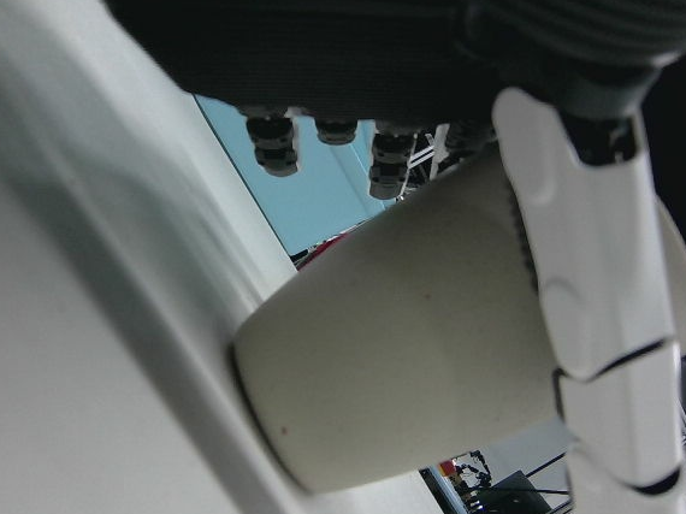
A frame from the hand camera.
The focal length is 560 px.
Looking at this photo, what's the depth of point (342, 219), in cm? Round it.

~53 cm

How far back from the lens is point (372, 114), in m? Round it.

~0.09 m

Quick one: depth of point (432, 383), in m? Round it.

~0.12 m

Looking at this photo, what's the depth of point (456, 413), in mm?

~125 mm

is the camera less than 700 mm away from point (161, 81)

Yes

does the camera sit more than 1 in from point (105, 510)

Yes

